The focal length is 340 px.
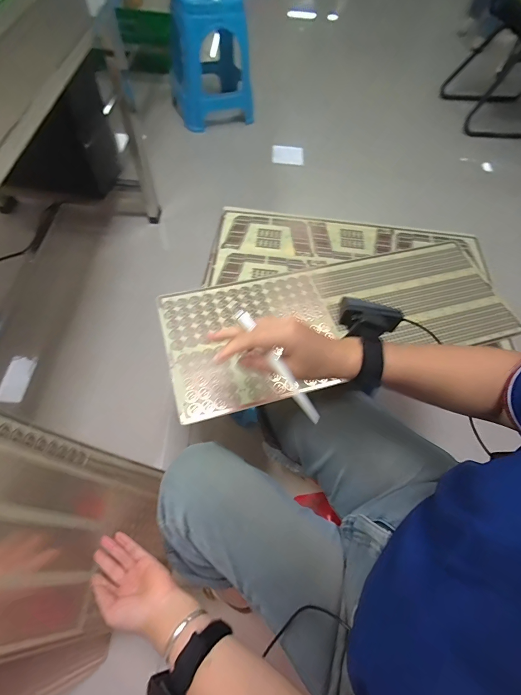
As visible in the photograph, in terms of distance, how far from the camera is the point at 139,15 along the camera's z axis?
1.578 meters

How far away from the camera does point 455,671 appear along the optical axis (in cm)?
19.8

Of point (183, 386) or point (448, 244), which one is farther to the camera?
point (448, 244)

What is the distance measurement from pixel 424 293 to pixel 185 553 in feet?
1.848

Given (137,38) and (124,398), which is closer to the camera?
(124,398)

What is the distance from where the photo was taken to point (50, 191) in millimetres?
1136

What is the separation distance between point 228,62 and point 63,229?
3.706 ft

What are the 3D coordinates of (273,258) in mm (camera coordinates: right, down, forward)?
(24, -163, 619)

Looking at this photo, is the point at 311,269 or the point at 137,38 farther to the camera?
the point at 137,38

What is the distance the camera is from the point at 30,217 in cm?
129.9

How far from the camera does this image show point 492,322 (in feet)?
1.884

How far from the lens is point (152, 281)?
1398 millimetres

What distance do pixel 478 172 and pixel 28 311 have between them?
2.564 meters

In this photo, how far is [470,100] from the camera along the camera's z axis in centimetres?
190.4

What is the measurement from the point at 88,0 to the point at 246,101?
104.2cm

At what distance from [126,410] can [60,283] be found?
21.82 inches

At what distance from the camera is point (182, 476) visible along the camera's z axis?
0.449m

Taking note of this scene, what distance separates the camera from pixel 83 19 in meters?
0.698

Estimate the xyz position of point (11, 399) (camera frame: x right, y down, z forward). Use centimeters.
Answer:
(-81.5, 17.1, 110.3)

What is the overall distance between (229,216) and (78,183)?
746 millimetres

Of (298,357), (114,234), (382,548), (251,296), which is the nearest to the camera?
(298,357)

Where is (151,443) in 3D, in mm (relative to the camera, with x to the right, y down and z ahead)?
(-465, 408, 1430)

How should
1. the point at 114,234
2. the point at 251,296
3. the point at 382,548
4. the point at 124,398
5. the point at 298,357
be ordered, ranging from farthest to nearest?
the point at 124,398 → the point at 114,234 → the point at 251,296 → the point at 382,548 → the point at 298,357
